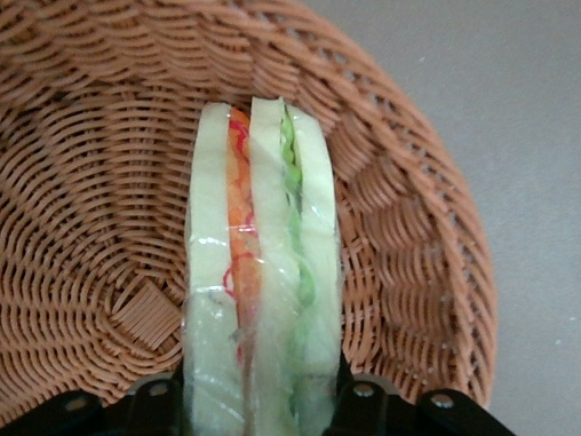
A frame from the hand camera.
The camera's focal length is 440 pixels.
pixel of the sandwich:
(259, 229)
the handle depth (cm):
handle not visible
